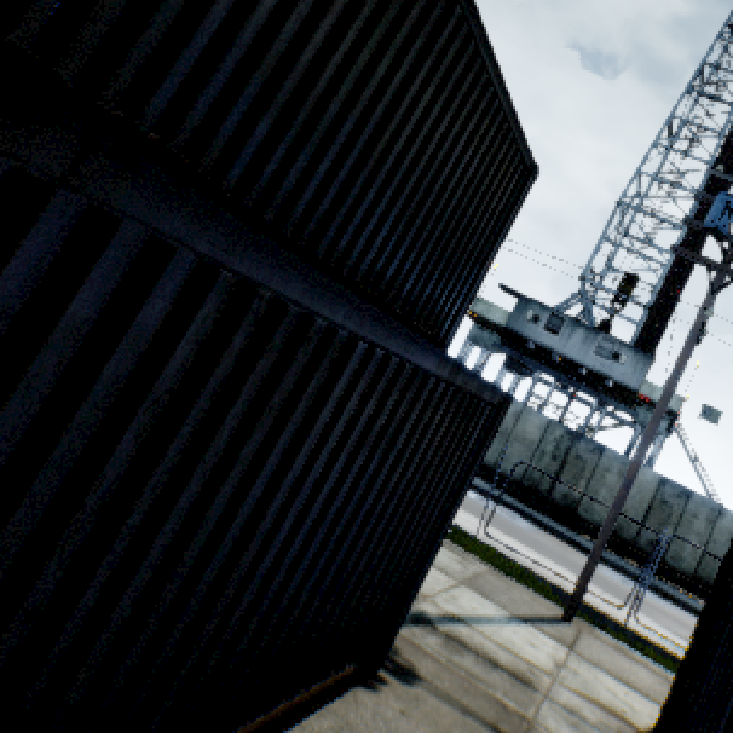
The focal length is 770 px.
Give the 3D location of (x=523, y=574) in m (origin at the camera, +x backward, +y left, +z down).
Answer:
(-17.30, -3.47, 4.35)

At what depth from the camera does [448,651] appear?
1012cm

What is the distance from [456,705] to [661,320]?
34.0m

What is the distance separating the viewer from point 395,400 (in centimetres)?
557

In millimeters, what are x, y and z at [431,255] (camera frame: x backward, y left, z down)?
(-8702, -750, -1275)

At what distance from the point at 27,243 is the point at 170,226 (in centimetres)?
51

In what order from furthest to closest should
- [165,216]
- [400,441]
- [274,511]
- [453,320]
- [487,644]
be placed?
[487,644]
[453,320]
[400,441]
[274,511]
[165,216]

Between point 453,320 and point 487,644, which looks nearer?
point 453,320

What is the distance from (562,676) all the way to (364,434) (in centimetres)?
766

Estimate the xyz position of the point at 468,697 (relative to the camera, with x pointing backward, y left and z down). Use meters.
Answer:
(-8.98, -1.17, 3.46)

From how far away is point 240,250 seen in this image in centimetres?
317

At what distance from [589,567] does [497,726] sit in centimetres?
679

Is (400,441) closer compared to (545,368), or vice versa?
(400,441)

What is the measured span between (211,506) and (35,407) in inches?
56.6

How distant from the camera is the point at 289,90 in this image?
5.24 metres

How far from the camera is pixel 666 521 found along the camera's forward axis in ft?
97.3

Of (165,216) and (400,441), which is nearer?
(165,216)

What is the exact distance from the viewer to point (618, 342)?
34595 mm

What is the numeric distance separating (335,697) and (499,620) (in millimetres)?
5731

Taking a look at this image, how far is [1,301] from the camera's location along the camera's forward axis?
2.41 metres

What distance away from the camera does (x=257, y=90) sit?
4.99 m

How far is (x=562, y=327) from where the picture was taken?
35.6m

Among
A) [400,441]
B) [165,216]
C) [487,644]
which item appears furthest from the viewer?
[487,644]
